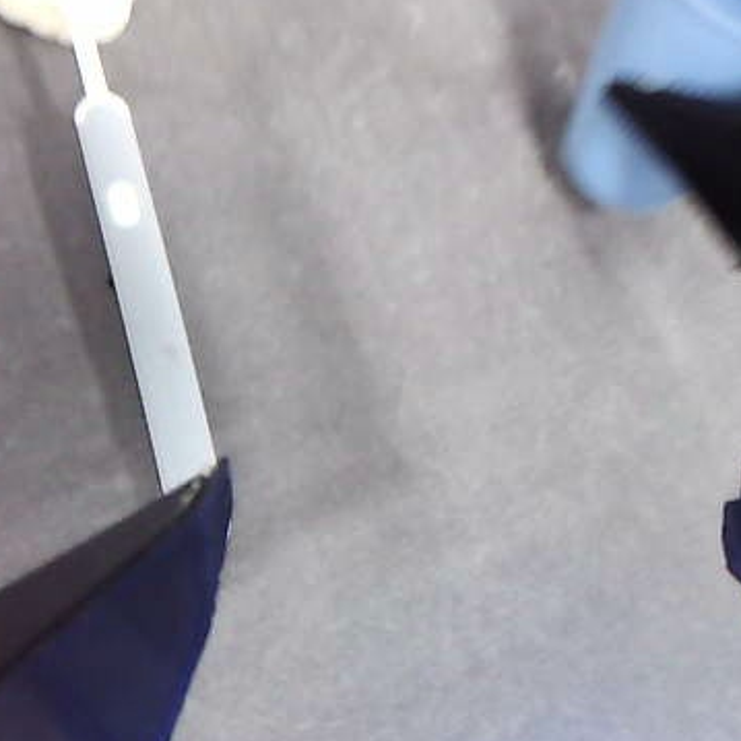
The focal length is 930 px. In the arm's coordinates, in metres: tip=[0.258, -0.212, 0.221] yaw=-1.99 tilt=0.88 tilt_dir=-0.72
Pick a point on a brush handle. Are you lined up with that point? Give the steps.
Brush handle: at (137, 265)
Going straight down, the gripper lands at: (261, 683)
Error right in the picture ≈ -0.060 m
Error up in the picture ≈ 0.131 m
Picture right, in the arm's axes = (cos(yaw), sin(yaw)) = (cos(-1.99), sin(-1.99)) = (-0.407, -0.913)
Picture up, in the arm's axes = (-sin(yaw), cos(yaw)) = (0.913, -0.407)
Move = error right × picture right + error up × picture up = -0.060 × (-0.407, -0.913) + 0.131 × (0.913, -0.407) = (0.144, 0.001) m
New position = tip + move = (0.258, -0.212) + (0.144, 0.001) = (0.402, -0.211) m
Distance to move = √(0.144² + 0.001²) = 0.144 m
Lined up (within 0.02 m)? 0.144 ≥ 0.02, so no
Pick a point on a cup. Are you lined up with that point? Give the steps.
Cup: at (717, 13)
Going straight down, the gripper lands at: (261, 683)
Error right in the picture ≈ 0.111 m
Error up in the picture ≈ 0.200 m
Picture right, in the arm's axes = (cos(yaw), sin(yaw)) = (cos(-1.99), sin(-1.99)) = (-0.407, -0.913)
Picture up, in the arm's axes = (-sin(yaw), cos(yaw)) = (0.913, -0.407)
Move = error right × picture right + error up × picture up = 0.111 × (-0.407, -0.913) + 0.200 × (0.913, -0.407) = (0.137, -0.183) m
New position = tip + move = (0.258, -0.212) + (0.137, -0.183) = (0.395, -0.395) m
Distance to move = √(0.137² + (-0.183)²) = 0.229 m
Lined up (within 0.02 m)? 0.229 ≥ 0.02, so no
